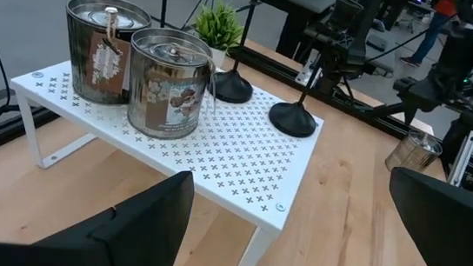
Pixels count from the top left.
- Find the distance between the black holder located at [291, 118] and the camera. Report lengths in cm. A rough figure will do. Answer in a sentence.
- Its depth is about 38 centimeters.
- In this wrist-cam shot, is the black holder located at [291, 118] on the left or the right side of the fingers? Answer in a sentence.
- I'd say right.
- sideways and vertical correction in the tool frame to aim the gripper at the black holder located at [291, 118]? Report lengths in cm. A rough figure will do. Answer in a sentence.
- Move 3 centimeters right and 6 centimeters down.
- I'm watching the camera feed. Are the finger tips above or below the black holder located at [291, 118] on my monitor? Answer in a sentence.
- The finger tips appear below the black holder located at [291, 118] in the picture.
